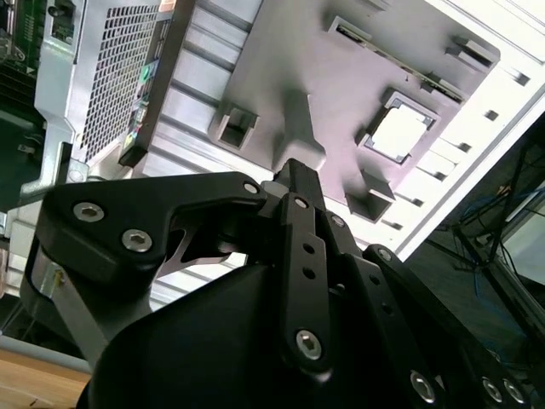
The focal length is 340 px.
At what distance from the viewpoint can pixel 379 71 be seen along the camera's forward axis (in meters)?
0.320

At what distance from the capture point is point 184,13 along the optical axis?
291 mm

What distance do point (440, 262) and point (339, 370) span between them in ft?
5.342

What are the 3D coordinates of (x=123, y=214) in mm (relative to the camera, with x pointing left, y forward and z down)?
(36, 81, 3)

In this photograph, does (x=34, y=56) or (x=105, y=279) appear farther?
(x=34, y=56)

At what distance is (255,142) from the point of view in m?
0.365

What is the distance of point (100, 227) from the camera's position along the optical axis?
7.5 cm

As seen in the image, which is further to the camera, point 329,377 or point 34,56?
point 34,56

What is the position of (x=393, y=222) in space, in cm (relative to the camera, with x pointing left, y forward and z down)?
(-15.3, 42.2, 2.6)

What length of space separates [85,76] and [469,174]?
1.258 ft

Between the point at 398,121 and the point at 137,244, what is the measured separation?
0.310m

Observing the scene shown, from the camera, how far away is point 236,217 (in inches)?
4.46

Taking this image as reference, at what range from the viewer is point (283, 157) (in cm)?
22.0

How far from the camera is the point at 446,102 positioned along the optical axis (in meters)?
0.310

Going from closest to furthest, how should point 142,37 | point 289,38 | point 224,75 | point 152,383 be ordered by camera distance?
point 152,383, point 142,37, point 289,38, point 224,75

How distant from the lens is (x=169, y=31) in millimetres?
299

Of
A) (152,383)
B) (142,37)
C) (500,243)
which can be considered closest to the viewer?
(152,383)

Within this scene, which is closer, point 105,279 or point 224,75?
point 105,279

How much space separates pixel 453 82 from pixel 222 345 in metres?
0.347

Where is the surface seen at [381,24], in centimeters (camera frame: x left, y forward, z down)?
(-9.8, 29.9, -15.9)

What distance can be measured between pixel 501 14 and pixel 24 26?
42.3 centimetres

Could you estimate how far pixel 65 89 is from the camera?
176 millimetres

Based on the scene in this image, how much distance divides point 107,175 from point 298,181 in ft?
0.754
